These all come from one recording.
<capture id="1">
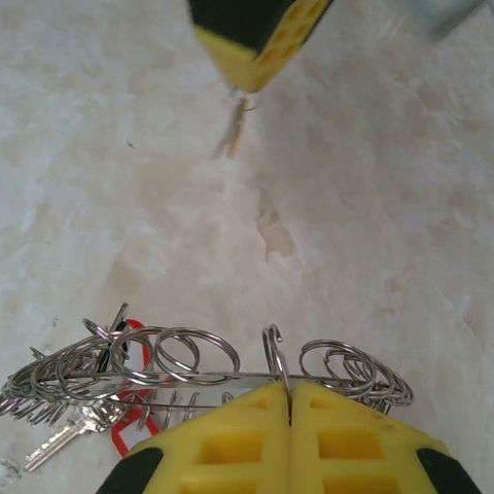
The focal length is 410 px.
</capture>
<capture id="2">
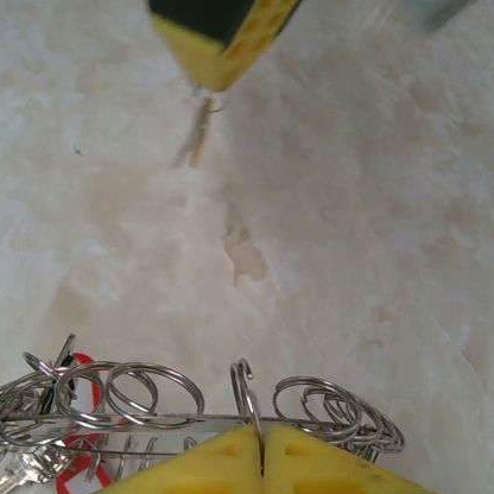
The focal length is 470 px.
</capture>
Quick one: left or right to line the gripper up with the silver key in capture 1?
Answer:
Left
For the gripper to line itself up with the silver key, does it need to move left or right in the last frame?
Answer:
Left
